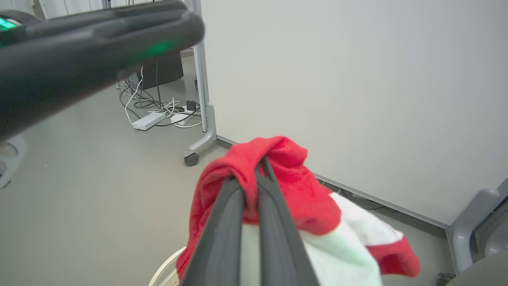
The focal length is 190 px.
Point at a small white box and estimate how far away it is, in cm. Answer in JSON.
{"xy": [154, 117], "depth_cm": 123.1}
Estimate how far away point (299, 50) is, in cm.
56.5
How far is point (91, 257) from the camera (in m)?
0.533
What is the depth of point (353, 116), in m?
0.561
